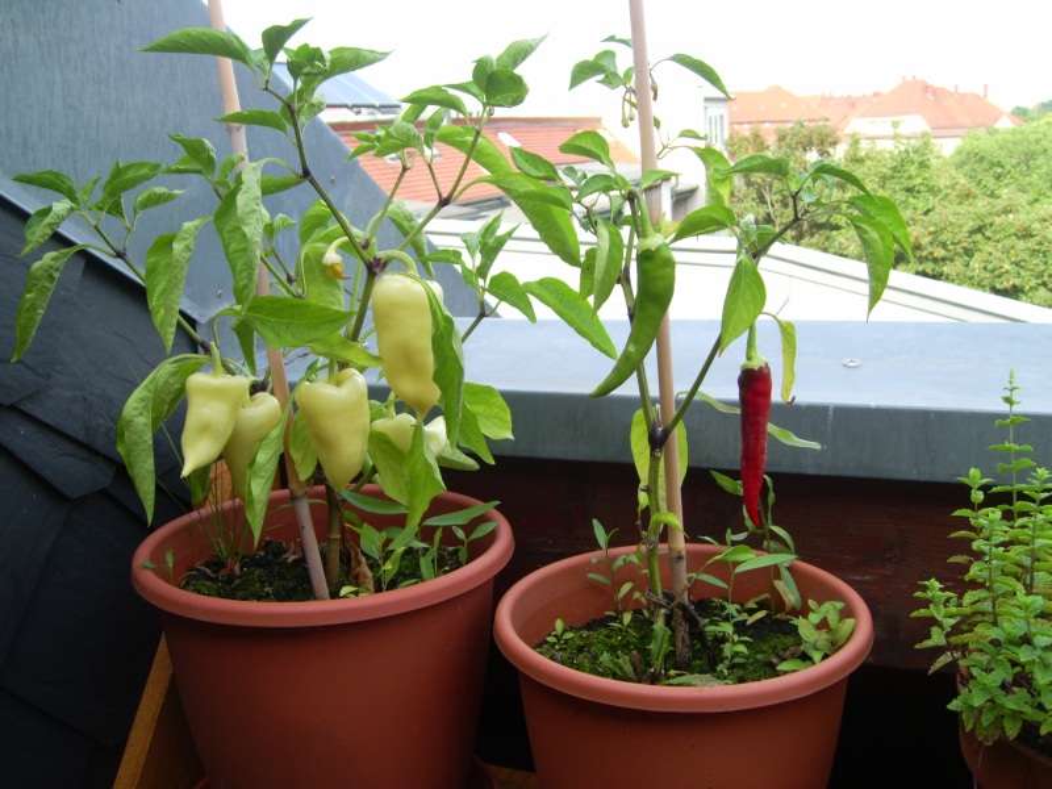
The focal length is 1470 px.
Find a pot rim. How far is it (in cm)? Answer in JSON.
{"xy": [313, 606], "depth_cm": 115.6}
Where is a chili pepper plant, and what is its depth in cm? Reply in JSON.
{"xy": [664, 409], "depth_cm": 114.5}
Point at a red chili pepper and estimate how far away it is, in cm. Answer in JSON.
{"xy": [754, 431], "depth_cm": 110.8}
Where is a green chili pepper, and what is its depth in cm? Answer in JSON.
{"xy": [645, 304], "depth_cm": 102.2}
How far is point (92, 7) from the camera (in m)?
1.47
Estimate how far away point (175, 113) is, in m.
1.57
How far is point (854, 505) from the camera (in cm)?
130.5
